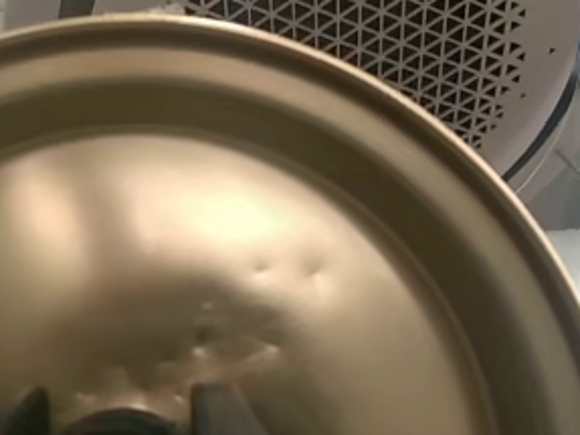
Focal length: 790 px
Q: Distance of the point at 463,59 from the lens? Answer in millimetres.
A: 1183 mm
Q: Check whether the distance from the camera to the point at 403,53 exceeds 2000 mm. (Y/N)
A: N
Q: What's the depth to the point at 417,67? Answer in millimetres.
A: 1176 mm
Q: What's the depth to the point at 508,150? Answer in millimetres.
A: 1304 mm
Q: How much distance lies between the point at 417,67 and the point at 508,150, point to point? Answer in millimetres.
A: 235 mm
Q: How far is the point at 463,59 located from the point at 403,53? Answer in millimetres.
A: 95 mm
